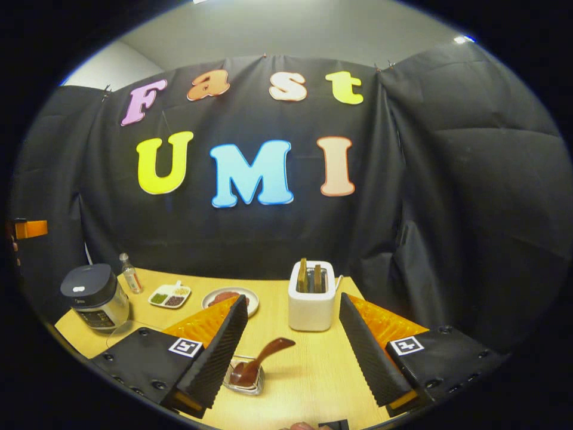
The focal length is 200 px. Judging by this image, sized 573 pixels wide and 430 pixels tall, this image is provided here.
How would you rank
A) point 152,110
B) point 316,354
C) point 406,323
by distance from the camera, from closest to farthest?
point 406,323 → point 316,354 → point 152,110

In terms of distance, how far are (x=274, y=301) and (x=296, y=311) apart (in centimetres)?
19.0

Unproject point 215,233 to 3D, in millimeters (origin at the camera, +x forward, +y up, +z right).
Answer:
(810, -90, -318)

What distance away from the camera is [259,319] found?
0.504 m

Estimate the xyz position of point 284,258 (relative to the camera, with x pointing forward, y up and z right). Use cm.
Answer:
(86.0, -22.8, -1.0)

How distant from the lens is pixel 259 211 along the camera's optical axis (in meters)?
0.822

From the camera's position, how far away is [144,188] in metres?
0.706

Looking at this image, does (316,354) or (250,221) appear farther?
(250,221)

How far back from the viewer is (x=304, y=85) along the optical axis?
778 millimetres

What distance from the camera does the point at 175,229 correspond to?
0.782 meters

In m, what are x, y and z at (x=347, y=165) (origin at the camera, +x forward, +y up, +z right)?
(0.850, 0.266, 0.285)

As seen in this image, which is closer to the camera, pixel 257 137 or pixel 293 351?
pixel 293 351

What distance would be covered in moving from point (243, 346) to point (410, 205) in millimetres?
964

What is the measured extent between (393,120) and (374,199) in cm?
54.1

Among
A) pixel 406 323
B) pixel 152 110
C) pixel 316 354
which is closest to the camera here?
pixel 406 323

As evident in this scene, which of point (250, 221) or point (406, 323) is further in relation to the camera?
point (250, 221)

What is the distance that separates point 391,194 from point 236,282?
34.04 inches

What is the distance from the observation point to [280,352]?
0.363 m

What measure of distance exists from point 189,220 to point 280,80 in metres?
0.905

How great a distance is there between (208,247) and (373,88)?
136.1cm

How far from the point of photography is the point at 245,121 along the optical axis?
0.760m

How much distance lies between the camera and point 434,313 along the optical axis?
0.521 meters

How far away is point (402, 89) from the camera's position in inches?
26.66
